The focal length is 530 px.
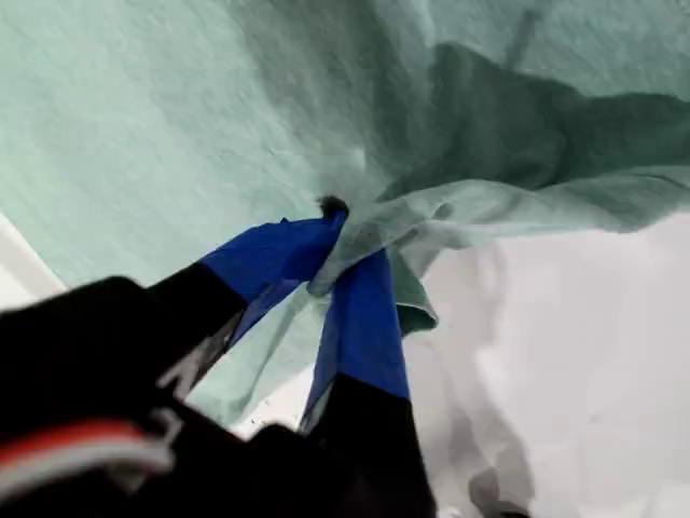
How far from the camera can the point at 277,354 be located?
311mm

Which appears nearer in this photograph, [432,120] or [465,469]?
[432,120]

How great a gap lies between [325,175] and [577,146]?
0.323ft

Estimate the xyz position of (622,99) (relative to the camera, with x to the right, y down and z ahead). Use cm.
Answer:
(9.1, -5.2, 17.2)

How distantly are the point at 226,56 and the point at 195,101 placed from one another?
0.027 metres

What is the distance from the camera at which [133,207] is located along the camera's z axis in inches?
11.03

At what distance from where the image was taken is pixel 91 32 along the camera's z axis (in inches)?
9.03

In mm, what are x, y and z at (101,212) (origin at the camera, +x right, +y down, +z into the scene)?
(-130, -26, 289)

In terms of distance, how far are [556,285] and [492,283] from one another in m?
0.026

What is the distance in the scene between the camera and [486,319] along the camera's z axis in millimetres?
248

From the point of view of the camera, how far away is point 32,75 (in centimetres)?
25.1

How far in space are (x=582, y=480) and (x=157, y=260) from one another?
266mm

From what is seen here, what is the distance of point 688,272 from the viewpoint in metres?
0.204

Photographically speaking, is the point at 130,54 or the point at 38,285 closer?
the point at 130,54

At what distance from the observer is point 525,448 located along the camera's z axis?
293mm

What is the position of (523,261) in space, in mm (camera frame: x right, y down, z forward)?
(76, 1, 223)

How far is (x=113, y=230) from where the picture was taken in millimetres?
295

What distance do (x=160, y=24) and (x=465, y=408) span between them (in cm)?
23.7

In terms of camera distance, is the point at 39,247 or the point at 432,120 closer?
the point at 432,120

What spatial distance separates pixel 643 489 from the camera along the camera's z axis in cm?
28.5

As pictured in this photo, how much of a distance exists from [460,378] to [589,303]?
7.9cm
